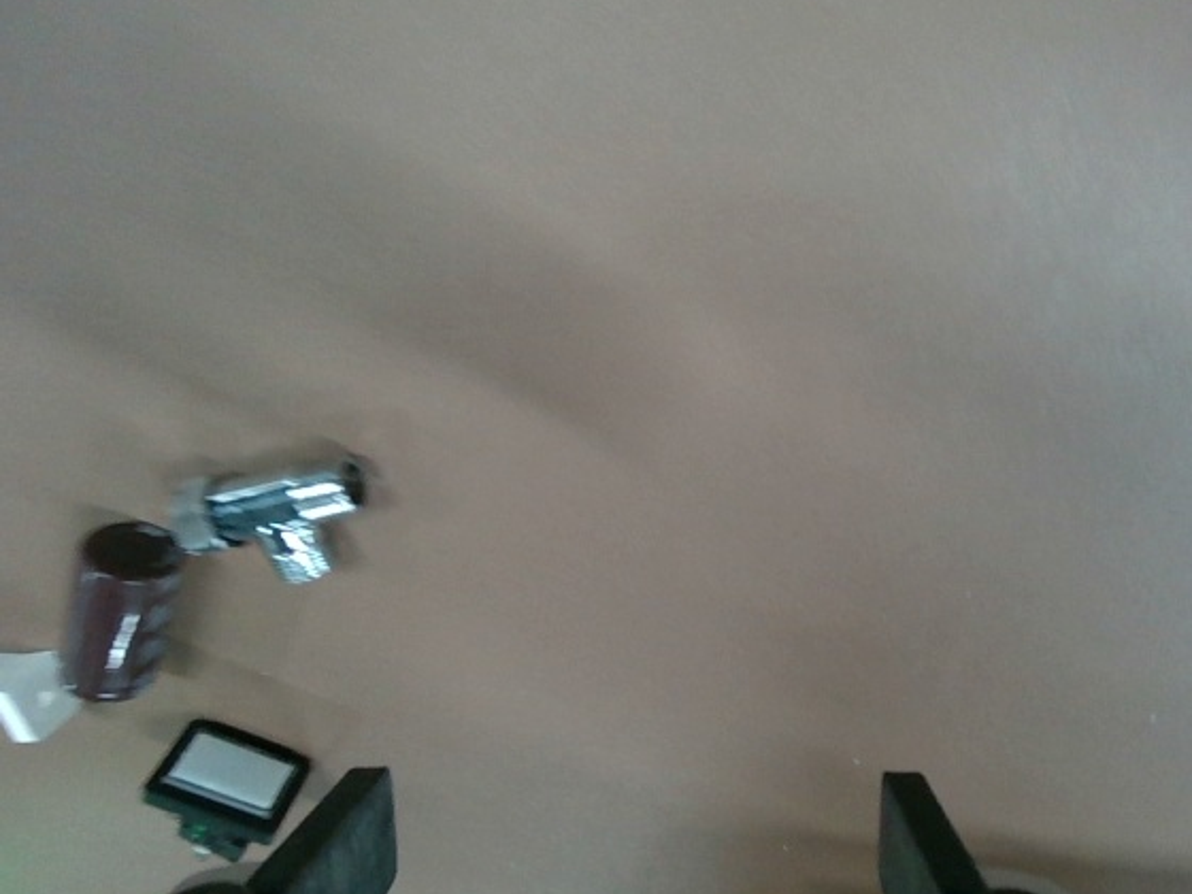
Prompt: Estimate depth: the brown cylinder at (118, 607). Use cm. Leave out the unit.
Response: 26.9

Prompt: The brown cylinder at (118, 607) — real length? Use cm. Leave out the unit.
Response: 6.6

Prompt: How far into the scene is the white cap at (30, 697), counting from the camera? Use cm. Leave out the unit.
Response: 30.3

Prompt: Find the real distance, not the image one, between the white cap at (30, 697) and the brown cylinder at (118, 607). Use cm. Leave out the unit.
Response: 7.6

